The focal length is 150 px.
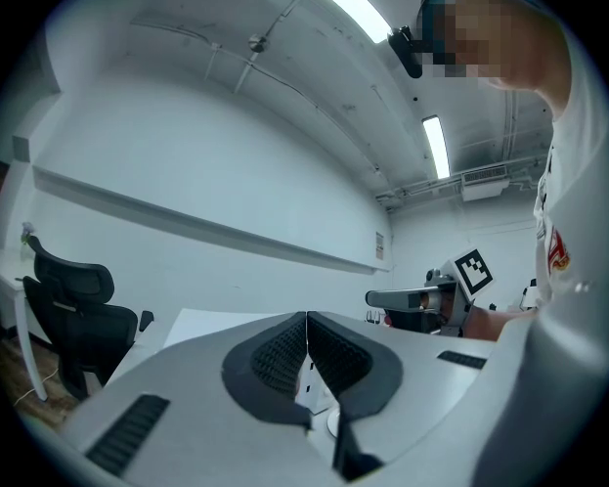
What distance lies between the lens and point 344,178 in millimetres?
2321

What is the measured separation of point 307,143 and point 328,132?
0.351m

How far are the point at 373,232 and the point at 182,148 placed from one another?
10.131 ft

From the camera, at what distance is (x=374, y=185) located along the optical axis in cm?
273.6

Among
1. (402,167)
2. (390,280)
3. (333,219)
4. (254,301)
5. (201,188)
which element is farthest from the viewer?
(390,280)

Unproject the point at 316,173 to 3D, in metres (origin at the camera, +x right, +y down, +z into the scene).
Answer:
(0.159, -0.951, 1.885)

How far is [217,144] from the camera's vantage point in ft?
3.598

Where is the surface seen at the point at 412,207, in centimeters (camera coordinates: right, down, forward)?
(261.2, -86.2, 307.1)

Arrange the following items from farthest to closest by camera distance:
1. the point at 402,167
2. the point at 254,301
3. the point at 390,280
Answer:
1. the point at 390,280
2. the point at 402,167
3. the point at 254,301

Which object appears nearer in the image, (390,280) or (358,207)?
(358,207)

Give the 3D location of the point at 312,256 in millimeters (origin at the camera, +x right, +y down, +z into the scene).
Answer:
(99, 167, 1856)

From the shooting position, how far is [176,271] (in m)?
0.959

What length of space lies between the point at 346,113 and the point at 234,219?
6.591ft

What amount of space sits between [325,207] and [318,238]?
17.54 inches

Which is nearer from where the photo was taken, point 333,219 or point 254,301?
point 254,301

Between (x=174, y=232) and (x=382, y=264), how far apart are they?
333.8 centimetres

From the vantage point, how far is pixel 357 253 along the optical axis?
2.289 metres

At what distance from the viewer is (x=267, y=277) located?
4.779 feet

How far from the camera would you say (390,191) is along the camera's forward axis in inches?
104.90

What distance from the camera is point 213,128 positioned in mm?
1064

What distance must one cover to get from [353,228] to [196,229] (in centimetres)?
208.3

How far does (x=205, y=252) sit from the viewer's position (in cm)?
112.7

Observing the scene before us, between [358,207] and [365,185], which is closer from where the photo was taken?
[358,207]
